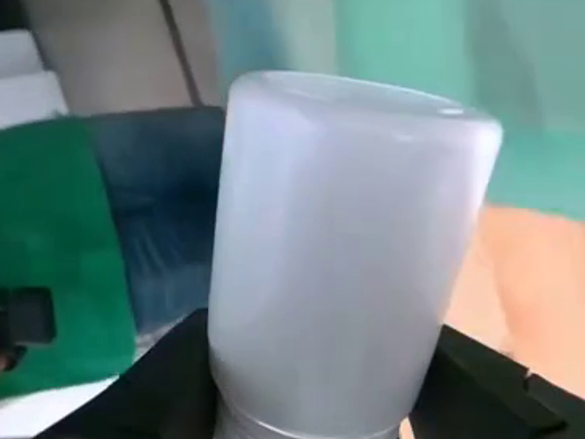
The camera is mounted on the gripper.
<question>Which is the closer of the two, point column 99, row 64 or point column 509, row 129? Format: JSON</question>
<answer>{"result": "point column 509, row 129"}</answer>
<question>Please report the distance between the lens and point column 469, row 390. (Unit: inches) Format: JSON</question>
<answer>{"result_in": 3}</answer>
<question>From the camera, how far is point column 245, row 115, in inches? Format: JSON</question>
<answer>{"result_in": 3}</answer>
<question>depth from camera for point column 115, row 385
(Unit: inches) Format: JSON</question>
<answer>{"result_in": 3}</answer>
